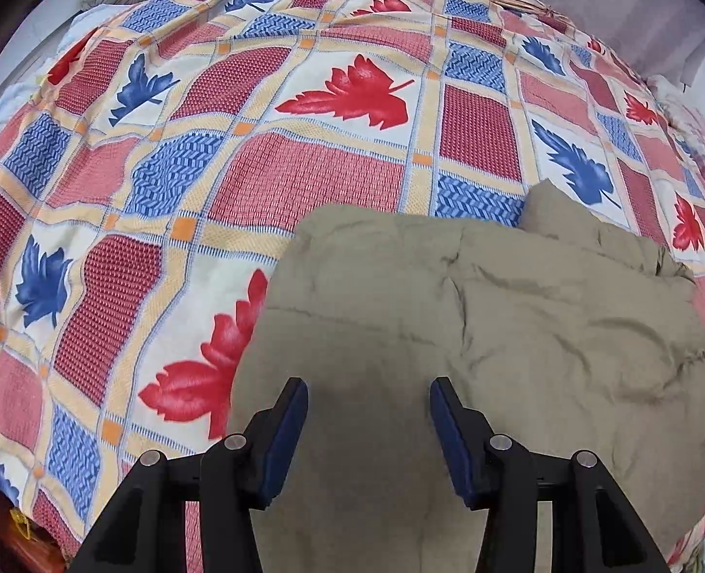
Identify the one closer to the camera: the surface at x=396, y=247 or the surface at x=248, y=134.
The surface at x=396, y=247

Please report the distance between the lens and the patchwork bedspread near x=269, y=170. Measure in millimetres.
232 millimetres

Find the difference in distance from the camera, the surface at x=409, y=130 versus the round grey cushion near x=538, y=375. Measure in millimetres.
I'd need a view that shows the round grey cushion, and this one doesn't.

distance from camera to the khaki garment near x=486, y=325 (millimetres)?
142 millimetres

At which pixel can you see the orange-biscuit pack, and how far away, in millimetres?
I can't tell, because I don't see any orange-biscuit pack.

